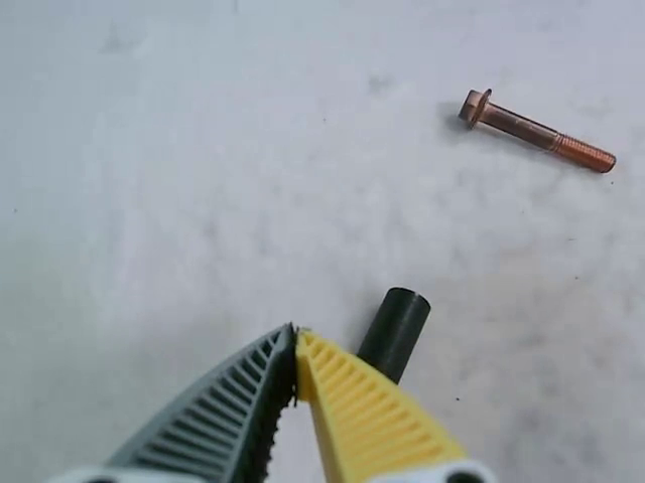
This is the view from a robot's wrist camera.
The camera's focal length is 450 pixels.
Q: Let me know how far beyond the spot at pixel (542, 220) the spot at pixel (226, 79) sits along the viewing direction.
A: about 0.034 metres
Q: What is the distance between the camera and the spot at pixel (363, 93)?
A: about 0.221 metres
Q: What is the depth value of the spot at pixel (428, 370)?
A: about 0.163 metres
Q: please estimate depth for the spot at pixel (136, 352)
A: about 0.165 metres
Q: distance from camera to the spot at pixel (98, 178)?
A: about 0.198 metres
